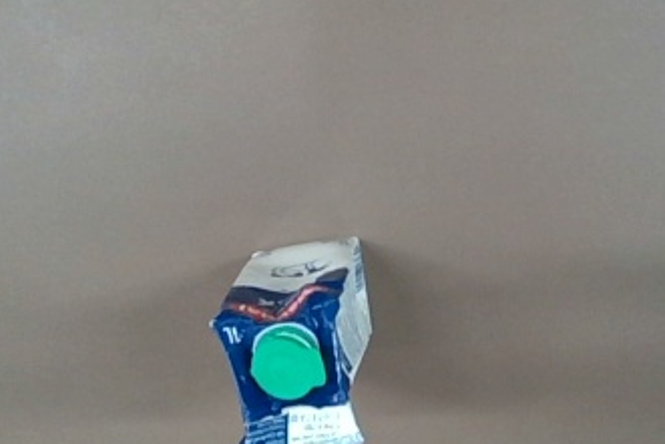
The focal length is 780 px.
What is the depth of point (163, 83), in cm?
53.1
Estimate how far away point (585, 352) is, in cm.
55.0
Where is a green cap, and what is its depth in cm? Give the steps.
Pixel: (288, 364)
Edges: (289, 324), (289, 398)
Apparent size = 398 - 324 = 74 px
Physical size: about 3.4 cm
Depth = focal length * physical size / apparent size = 780 * 3.4 / 74 = 35.8 cm
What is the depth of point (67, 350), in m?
0.56
